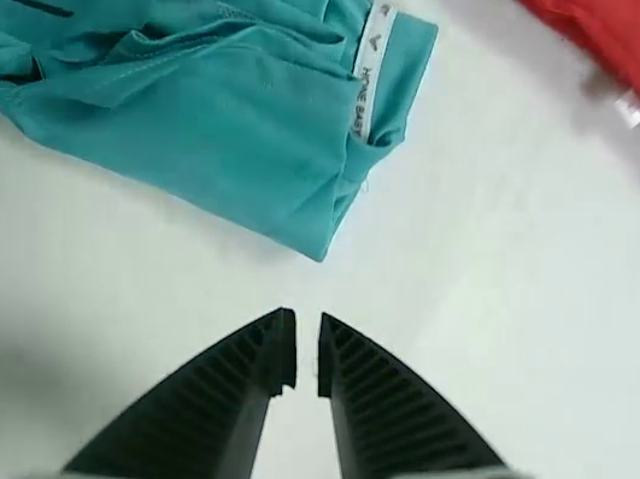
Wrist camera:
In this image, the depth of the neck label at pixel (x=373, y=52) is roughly 23.1 cm.
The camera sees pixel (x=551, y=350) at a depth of 26.5 cm.
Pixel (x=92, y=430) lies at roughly 25.7 cm from the camera.
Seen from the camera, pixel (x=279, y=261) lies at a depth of 25.0 cm.
